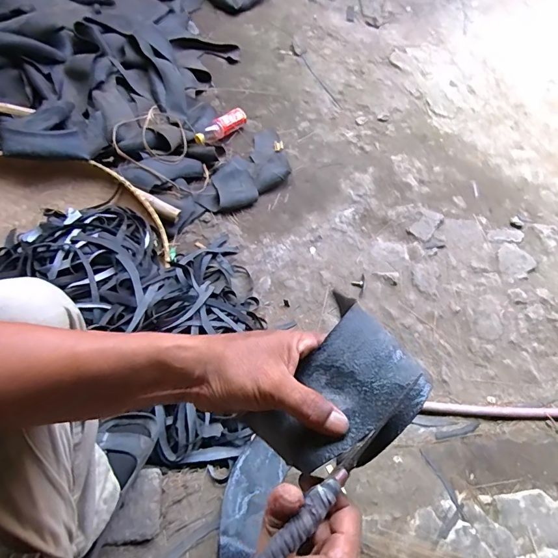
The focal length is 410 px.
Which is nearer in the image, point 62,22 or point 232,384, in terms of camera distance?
point 232,384

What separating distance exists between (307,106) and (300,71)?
15.7cm

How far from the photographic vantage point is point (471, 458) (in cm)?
79.0

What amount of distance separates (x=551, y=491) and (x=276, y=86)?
1340 millimetres

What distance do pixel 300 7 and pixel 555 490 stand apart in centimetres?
170.7

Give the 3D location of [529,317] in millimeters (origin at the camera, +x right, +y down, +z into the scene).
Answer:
(620, 96, 1011)

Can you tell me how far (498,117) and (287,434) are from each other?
4.901 ft

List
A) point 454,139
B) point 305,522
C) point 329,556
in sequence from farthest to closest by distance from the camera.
1. point 454,139
2. point 329,556
3. point 305,522

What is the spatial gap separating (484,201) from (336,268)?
1.738 ft

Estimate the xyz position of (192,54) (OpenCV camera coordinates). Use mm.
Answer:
(-288, -745, 1353)

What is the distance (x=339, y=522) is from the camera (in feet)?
0.974

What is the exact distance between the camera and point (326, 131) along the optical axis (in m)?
1.328

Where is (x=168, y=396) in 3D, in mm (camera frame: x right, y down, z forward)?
(-89, 94, 327)

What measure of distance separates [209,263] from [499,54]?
142.3cm

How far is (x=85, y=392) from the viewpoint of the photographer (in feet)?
1.037

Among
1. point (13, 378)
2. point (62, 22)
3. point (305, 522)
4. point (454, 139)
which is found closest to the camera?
point (305, 522)

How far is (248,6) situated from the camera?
5.052 ft

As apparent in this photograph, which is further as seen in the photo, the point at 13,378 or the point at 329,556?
the point at 13,378

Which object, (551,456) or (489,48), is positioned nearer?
(551,456)

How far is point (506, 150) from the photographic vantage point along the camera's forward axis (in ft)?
4.422

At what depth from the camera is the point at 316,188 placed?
1.200 meters

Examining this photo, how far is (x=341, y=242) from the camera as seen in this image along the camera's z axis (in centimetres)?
110.8

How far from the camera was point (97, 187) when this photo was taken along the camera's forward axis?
969mm
